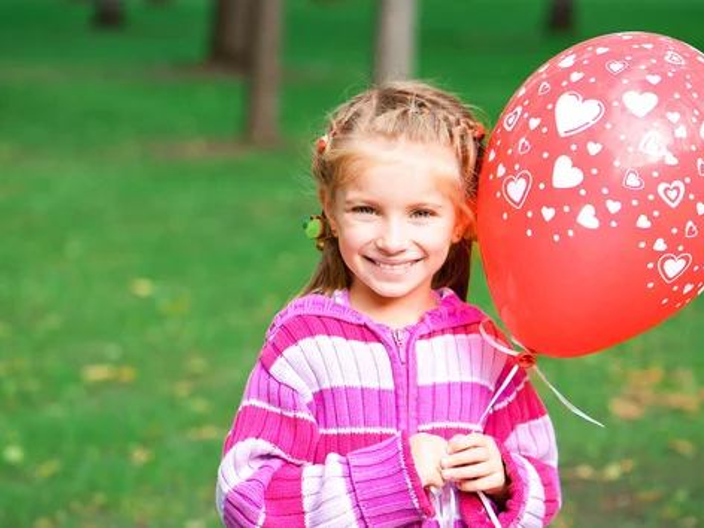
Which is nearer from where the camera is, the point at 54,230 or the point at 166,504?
the point at 166,504

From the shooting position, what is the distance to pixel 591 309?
9.20 ft

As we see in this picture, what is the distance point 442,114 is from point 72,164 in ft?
41.0

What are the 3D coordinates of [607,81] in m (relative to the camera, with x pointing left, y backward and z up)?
(-0.49, -2.74, 0.35)

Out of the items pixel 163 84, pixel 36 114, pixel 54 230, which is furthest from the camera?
pixel 163 84

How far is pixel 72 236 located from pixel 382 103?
8.59 m

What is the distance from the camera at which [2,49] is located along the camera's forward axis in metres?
28.4

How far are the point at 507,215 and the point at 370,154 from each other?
29 centimetres

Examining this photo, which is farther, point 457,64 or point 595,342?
point 457,64

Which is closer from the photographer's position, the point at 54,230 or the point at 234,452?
the point at 234,452

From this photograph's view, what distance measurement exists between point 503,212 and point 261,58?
43.1 ft

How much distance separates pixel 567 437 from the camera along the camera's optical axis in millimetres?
6543

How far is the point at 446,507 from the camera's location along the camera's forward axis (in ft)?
9.32

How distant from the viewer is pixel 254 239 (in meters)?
11.2

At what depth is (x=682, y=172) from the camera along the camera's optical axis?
2.67m

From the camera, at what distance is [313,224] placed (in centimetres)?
295

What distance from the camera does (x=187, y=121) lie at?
1865cm

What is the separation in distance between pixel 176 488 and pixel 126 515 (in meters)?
0.36

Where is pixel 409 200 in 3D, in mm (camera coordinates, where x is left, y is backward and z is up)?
(-112, -2791, 124)

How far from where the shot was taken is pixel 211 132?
17.6 metres

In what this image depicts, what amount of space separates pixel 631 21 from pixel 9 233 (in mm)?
22704

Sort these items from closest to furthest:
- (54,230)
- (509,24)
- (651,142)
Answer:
(651,142)
(54,230)
(509,24)

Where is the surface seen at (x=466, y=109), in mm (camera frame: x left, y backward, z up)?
(-238, -2985, 322)
